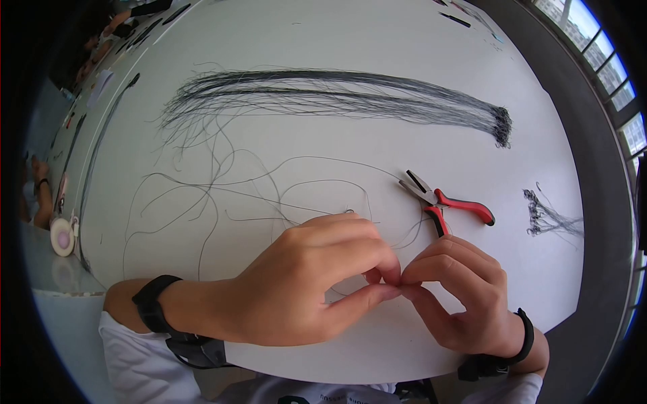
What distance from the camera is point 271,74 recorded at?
0.732 feet

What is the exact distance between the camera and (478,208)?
0.610 feet

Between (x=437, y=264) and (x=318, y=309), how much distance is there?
72 mm

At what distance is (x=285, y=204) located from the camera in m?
0.189

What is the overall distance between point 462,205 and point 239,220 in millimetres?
224

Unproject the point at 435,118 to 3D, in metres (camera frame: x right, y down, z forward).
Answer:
(0.121, -0.105, 0.219)

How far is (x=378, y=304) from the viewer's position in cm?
11.8

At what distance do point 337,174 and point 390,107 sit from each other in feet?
0.349

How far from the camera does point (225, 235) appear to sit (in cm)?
18.0

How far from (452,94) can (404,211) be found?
19.0 cm

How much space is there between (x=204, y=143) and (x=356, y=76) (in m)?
0.203

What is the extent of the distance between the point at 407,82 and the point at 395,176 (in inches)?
5.60

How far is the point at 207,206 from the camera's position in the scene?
7.29 inches

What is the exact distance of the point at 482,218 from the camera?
190 mm

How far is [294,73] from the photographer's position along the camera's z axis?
22.5 cm

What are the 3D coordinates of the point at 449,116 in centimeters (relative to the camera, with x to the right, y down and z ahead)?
(14.5, -11.3, 22.2)

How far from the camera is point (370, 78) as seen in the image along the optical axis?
226 millimetres

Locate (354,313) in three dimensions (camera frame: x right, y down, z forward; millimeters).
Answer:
(10, 63, 108)
